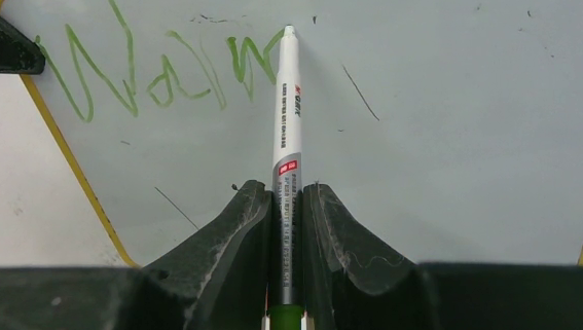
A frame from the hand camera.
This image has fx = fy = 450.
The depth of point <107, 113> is 25 centimetres.
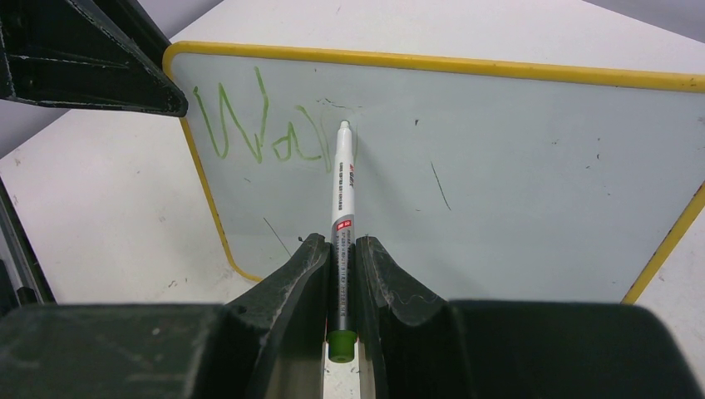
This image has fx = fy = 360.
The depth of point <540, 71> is 16 centimetres.
